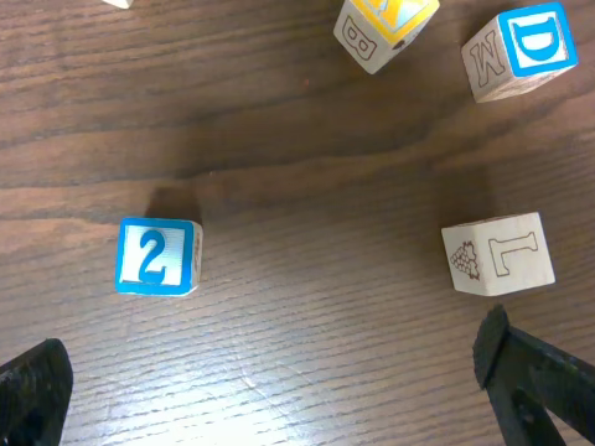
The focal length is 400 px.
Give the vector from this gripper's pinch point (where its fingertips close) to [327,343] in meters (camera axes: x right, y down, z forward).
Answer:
(0.022, 0.022, 0.097)

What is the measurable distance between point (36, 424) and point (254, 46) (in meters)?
0.180

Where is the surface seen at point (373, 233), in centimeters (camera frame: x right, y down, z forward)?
(3.7, 0.5, 19.9)

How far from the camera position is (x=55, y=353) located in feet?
0.278

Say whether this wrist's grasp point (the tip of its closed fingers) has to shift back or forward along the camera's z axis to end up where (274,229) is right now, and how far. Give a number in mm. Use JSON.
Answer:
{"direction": "forward", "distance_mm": 98}

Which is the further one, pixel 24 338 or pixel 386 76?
pixel 386 76

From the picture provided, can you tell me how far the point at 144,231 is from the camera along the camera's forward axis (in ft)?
0.510

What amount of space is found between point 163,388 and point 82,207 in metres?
0.092

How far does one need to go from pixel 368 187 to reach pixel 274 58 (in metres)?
0.079

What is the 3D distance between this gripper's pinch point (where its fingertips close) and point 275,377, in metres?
0.100

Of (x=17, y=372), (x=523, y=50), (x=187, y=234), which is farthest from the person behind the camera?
(x=523, y=50)

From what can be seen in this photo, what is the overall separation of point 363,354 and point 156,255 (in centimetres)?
10.7

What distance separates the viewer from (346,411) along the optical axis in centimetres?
19.0

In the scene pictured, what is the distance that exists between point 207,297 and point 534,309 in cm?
16.0

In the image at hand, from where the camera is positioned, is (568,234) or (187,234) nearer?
(187,234)

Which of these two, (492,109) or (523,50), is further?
(492,109)

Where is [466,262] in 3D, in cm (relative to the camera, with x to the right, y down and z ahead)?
(7.5, 1.7, 18.4)

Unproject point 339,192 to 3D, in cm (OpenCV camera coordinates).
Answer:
(2.0, -1.5, 19.8)

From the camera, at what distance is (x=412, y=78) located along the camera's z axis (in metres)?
0.208

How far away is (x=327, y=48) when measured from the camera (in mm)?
204

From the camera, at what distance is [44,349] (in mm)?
82

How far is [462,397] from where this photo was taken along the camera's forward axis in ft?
0.649

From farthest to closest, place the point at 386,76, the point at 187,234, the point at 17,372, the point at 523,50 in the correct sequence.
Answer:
the point at 386,76 → the point at 523,50 → the point at 187,234 → the point at 17,372

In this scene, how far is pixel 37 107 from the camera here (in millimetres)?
183

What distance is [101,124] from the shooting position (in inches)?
7.33

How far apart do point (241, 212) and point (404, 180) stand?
82mm

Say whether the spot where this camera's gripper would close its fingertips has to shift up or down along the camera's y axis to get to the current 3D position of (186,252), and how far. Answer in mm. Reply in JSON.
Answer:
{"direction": "up", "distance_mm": 23}
